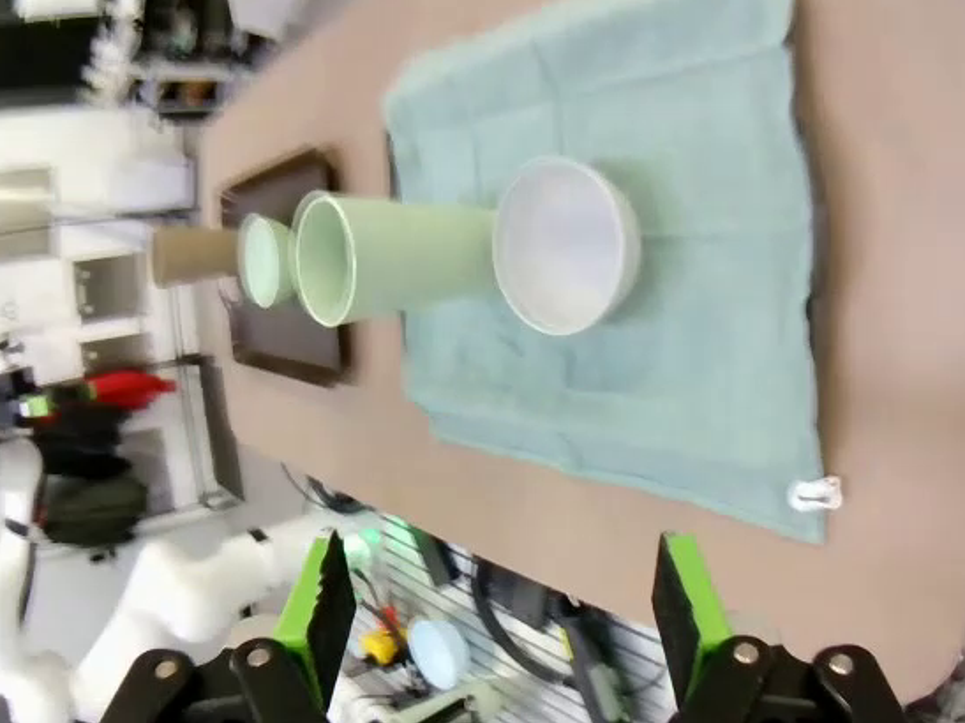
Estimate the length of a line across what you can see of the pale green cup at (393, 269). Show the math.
Actual size ≈ 7.4 cm
Endpoints: (393, 201), (393, 311)
Apparent size = 311 - 201 = 110 px
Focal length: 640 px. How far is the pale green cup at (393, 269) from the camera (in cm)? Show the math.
Depth = focal length · actual size / apparent size = 640 · 7.4 / 110 = 43.1 cm
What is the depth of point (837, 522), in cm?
34.7
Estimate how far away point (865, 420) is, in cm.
32.5
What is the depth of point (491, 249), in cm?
47.6
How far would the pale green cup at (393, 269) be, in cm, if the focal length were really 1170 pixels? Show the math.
Depth = focal length · actual size / apparent size = 1170 · 7.4 / 110 = 78.7 cm
